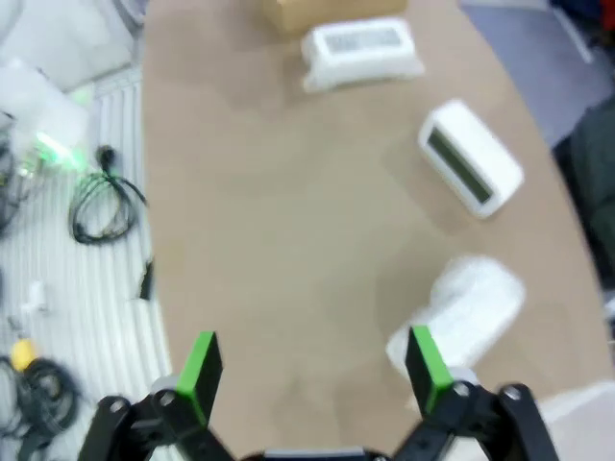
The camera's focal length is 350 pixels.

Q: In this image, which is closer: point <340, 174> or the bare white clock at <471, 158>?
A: The bare white clock at <471, 158>.
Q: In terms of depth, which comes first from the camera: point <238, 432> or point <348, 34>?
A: Point <238, 432>.
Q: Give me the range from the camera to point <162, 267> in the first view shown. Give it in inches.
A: 16.5 in.
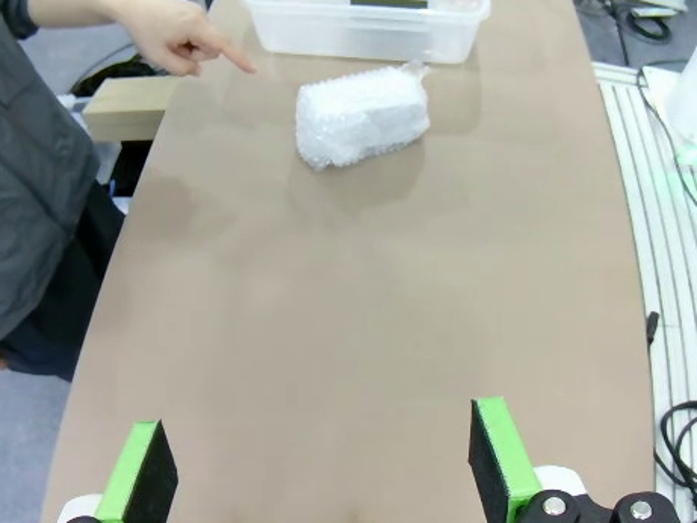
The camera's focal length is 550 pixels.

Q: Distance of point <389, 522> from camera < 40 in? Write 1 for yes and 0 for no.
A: 1
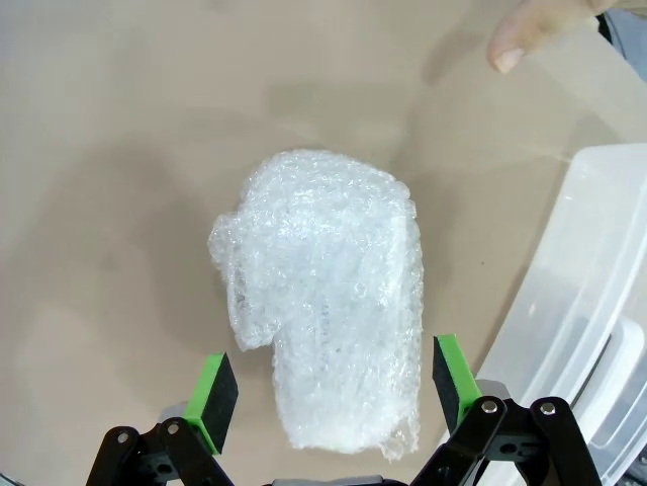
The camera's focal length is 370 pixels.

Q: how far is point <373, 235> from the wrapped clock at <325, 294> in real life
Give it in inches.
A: 1.1 in.
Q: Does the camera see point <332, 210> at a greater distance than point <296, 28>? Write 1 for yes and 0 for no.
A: 0
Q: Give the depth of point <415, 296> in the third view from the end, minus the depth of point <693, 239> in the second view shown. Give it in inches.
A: -13.9 in.
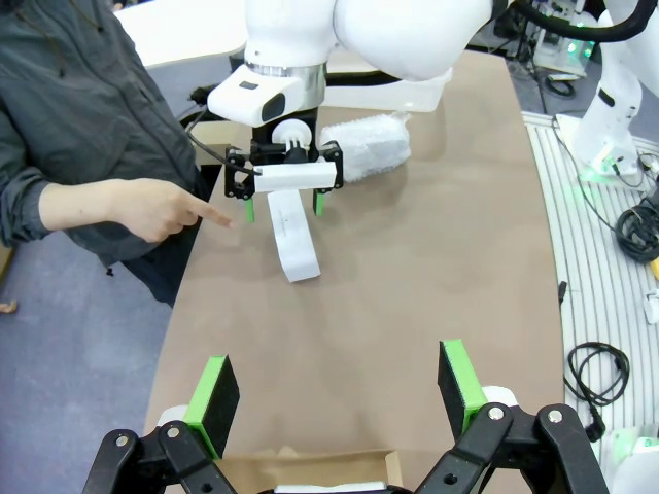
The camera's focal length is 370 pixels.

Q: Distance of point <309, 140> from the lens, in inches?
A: 14.3 in.
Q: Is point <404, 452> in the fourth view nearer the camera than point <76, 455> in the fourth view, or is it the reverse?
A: Point <404, 452> in the fourth view.
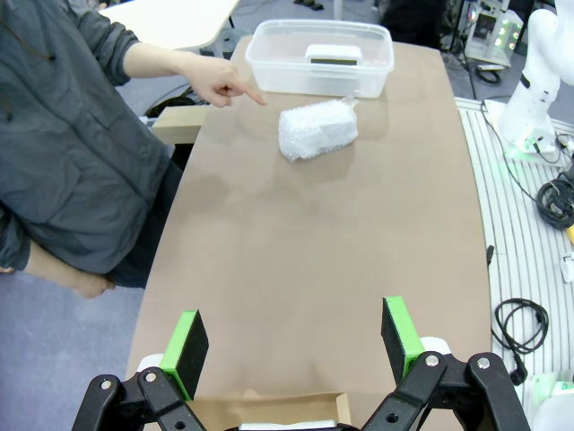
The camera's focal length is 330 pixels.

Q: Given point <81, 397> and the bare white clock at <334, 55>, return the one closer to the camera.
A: The bare white clock at <334, 55>.
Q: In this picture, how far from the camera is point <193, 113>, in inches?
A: 66.1 in.
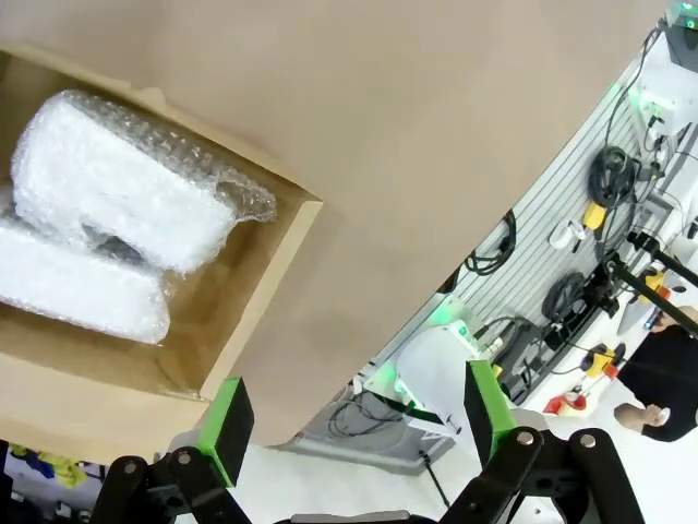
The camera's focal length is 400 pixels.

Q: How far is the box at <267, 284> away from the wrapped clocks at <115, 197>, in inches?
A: 4.4 in.
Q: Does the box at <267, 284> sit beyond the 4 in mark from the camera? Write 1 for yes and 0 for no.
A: 1
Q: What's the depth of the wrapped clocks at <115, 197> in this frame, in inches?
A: 7.5 in.
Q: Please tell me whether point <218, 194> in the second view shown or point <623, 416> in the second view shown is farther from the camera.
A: Point <218, 194> in the second view shown.
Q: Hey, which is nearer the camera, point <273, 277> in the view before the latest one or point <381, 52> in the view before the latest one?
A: Point <273, 277> in the view before the latest one.
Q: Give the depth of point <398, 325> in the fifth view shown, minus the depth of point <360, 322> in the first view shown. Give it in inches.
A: -10.9 in.
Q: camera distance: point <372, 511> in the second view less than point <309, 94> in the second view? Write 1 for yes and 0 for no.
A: 1
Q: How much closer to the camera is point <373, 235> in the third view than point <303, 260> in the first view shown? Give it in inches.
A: 11.0 in.
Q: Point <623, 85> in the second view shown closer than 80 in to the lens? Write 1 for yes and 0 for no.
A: 1
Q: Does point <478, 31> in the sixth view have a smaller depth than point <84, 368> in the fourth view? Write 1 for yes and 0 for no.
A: 1
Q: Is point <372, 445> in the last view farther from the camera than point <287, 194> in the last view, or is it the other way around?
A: Point <372, 445> in the last view.
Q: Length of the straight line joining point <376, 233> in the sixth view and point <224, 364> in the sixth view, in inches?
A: 7.7 in.
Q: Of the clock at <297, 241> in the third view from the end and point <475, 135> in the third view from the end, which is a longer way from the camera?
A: Point <475, 135> in the third view from the end.
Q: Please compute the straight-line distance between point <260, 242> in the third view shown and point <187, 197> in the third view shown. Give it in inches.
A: 3.3 in.
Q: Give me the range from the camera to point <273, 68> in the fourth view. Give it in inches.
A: 12.9 in.
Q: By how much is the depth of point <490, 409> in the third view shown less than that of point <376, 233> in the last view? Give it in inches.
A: 11.7 in.
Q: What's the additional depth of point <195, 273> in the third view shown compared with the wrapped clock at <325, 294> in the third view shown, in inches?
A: 2.7 in.
